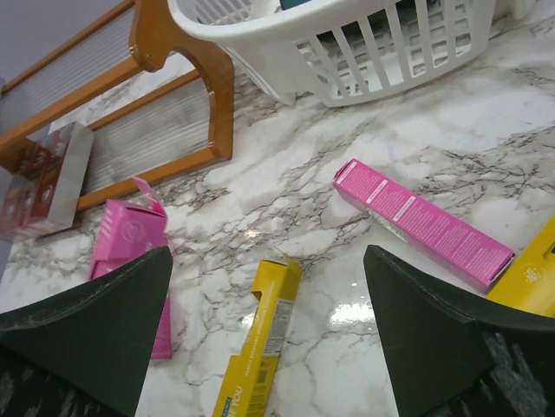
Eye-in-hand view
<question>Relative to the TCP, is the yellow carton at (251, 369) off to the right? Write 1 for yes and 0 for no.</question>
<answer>0</answer>
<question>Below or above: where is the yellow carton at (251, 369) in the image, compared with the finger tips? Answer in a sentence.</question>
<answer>In the image, the yellow carton at (251, 369) is below the finger tips.</answer>
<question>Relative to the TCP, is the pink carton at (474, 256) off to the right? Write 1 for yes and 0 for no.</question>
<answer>1</answer>
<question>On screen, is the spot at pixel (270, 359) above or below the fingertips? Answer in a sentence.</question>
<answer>In the image, the spot at pixel (270, 359) is below the fingertips.</answer>
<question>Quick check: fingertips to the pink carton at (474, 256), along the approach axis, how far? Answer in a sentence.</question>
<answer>Along where the gripper points, the separation between its tips and the pink carton at (474, 256) is 5.5 centimetres.</answer>
